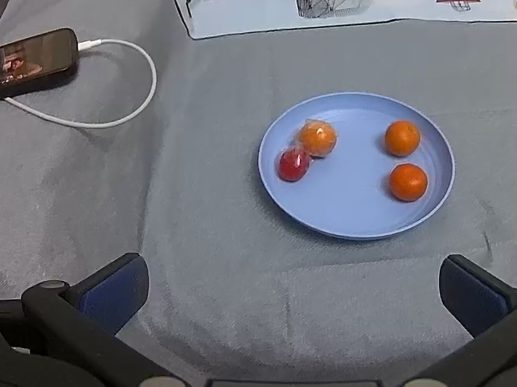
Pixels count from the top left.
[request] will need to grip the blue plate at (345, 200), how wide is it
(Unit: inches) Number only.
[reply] 8.0
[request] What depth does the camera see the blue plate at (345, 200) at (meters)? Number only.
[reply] 0.444
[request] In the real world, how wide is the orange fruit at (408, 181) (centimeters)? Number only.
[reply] 3.9
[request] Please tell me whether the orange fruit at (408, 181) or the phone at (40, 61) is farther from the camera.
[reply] orange fruit
